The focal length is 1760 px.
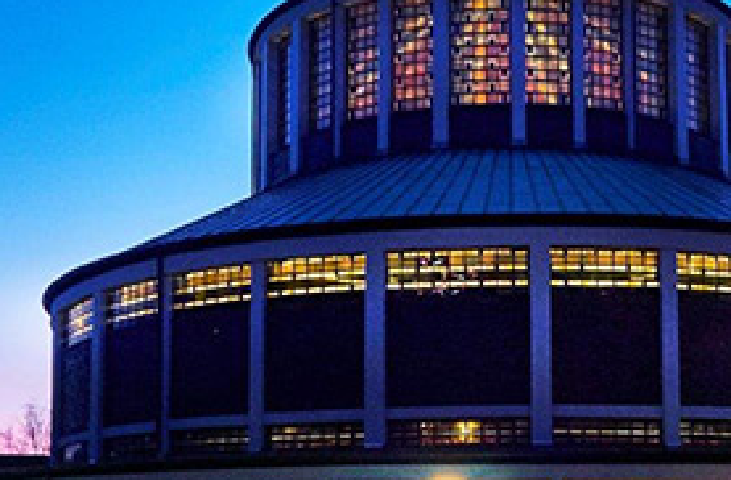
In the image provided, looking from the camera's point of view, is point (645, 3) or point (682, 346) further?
point (645, 3)

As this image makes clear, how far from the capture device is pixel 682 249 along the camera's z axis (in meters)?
40.0

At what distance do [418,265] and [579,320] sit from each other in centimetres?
389

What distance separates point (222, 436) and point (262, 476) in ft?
22.7

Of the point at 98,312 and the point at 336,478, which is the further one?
the point at 98,312

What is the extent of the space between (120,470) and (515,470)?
347 inches

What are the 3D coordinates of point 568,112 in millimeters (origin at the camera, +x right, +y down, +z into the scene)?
(5341, -3362, 45981)

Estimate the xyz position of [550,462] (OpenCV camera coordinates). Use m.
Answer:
(3.59, 4.32, 34.25)

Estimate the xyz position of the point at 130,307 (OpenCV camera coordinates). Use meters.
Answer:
(-5.93, 1.69, 45.37)

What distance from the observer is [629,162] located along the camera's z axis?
1795 inches

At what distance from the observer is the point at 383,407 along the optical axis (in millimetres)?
39805

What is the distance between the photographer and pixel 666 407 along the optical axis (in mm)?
39370

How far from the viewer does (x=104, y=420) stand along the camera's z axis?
45.6 meters

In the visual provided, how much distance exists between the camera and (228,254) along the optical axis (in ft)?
139

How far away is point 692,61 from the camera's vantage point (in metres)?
48.7

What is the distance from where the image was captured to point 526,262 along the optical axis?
39805 mm

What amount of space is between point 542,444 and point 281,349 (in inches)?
264

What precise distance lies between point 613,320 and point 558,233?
2348 mm

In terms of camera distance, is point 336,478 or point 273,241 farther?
point 273,241

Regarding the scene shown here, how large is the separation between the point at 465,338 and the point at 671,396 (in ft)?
15.8

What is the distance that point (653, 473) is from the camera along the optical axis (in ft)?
113
